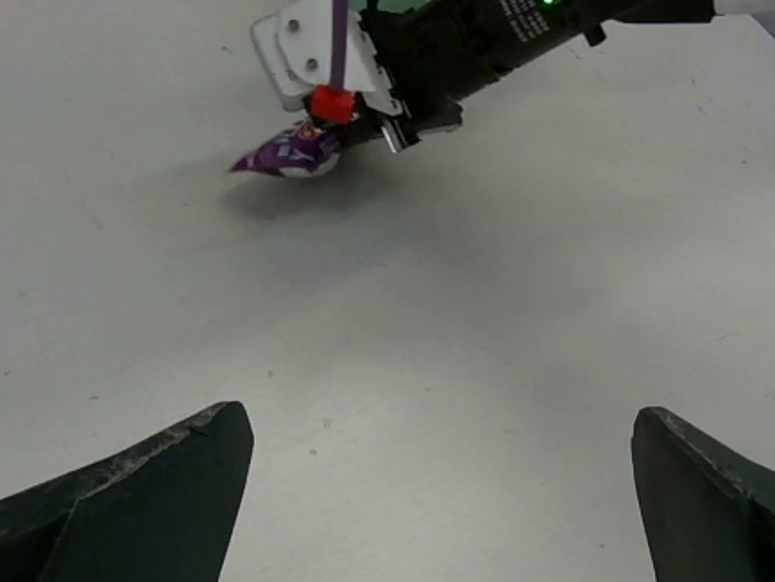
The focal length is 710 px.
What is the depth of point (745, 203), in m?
0.61
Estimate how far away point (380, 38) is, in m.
0.39
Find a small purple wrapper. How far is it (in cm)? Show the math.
Pixel: (306, 151)
Edge pixels: (285, 131), (285, 176)
Apparent size = 176 - 131 = 45 px
True size: about 2.7 cm
Depth = focal length * true size / apparent size = 710 * 2.7 / 45 = 42.6 cm
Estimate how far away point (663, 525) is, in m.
0.13
